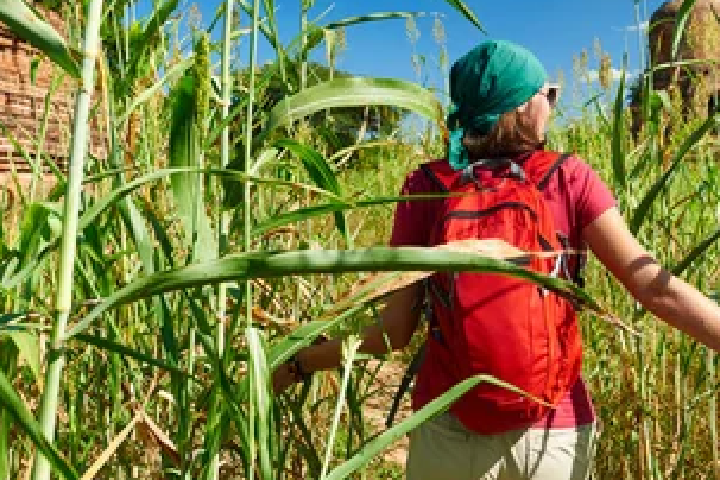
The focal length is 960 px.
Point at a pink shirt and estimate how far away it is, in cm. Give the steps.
Location: (571, 226)
Edge pixels: (419, 172), (595, 419)
Apparent size = √((595 - 419)² + (419 - 172)²) = 303 px
Physical size ≈ 57.1 cm
Distance = focal length × physical size / apparent size = 960 × 57.1 / 303 = 180.9 cm
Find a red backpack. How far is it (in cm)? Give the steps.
Location: (497, 300)
Edge pixels: (497, 160), (502, 431)
Apparent size = √((502 - 497)² + (431 - 160)²) = 271 px
Physical size ≈ 46.8 cm
Distance = focal length × physical size / apparent size = 960 × 46.8 / 271 = 165.8 cm
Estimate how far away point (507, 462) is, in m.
1.741
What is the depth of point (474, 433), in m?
1.736
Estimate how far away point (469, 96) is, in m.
1.818
